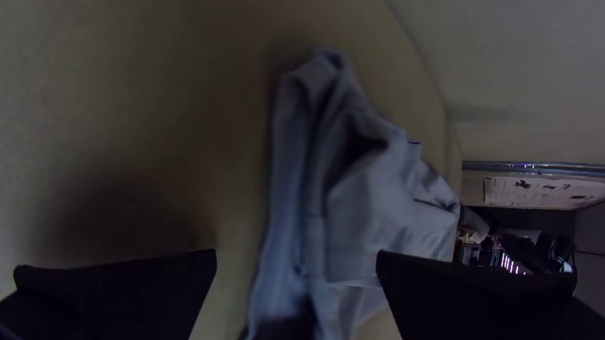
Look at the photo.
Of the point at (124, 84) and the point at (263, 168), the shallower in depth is the point at (124, 84).
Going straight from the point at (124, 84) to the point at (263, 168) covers 8.8 cm.
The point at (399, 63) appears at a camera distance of 34.3 cm.
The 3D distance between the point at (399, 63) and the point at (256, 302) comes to 34.5 cm.
